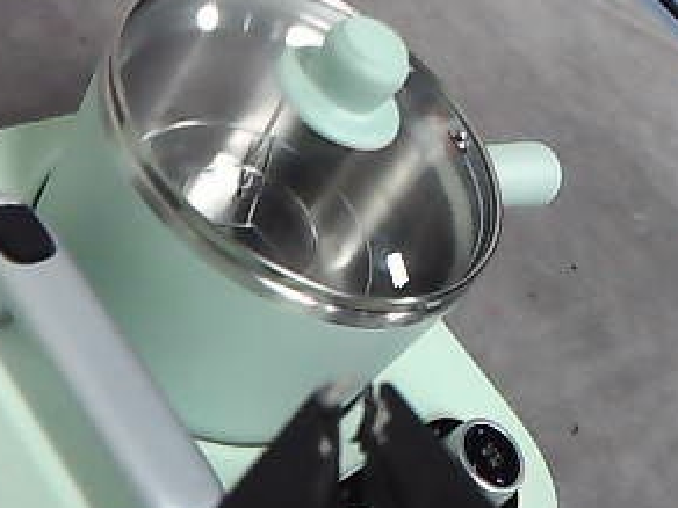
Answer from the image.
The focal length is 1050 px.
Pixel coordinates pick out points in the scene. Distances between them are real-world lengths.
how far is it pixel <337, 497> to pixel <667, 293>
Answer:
approximately 62.6 centimetres
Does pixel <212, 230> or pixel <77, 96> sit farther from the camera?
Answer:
pixel <77, 96>
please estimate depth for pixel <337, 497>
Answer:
approximately 11.0 centimetres
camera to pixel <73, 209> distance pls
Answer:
approximately 36.5 centimetres
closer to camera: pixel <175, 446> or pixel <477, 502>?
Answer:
pixel <477, 502>
